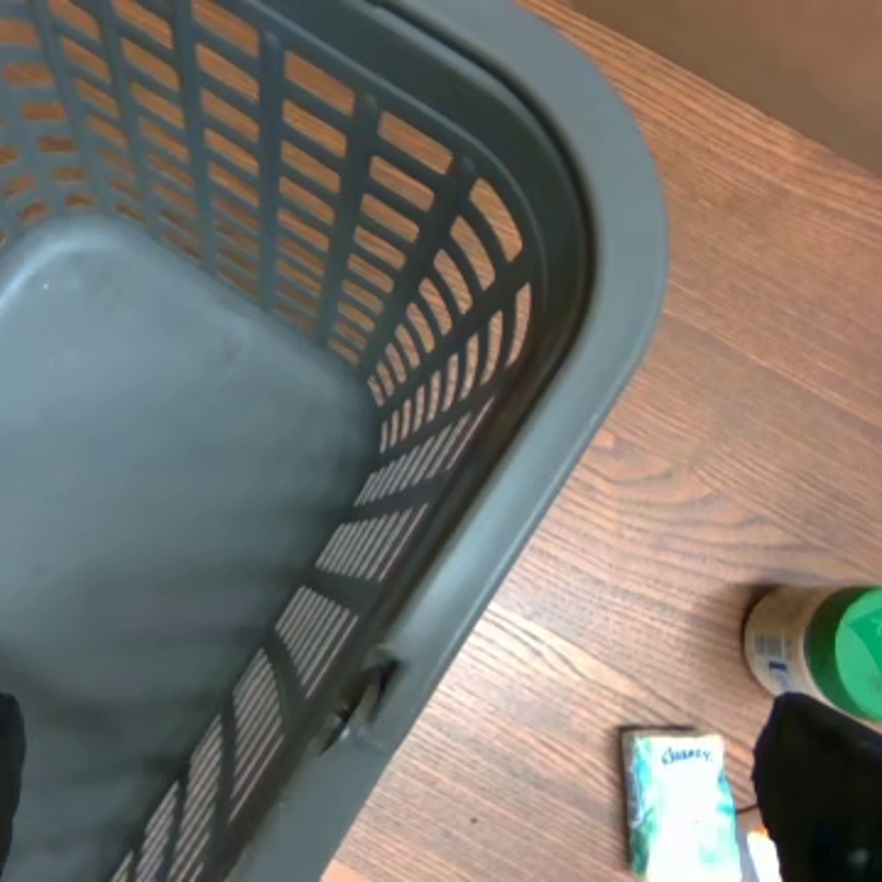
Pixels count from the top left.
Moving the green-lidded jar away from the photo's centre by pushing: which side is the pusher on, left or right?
left
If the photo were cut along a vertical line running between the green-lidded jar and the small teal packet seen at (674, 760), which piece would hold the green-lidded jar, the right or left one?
right
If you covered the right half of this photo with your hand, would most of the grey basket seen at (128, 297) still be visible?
yes
